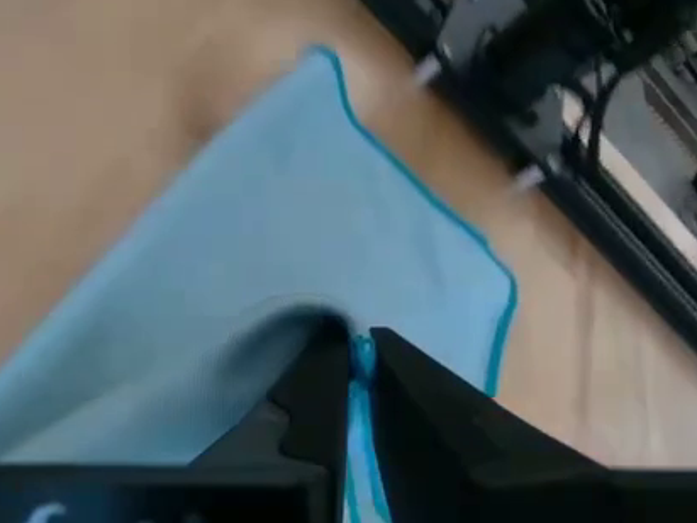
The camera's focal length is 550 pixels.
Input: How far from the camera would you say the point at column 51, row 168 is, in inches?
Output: ~7.0 in.
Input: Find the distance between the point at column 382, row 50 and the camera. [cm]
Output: ~35.9 cm.
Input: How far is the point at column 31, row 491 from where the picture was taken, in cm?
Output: ~3.4 cm.
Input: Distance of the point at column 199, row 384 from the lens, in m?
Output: ~0.176 m.
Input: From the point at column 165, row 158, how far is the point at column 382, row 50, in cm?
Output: ~20.0 cm.
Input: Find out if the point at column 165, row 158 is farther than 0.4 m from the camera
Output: No.
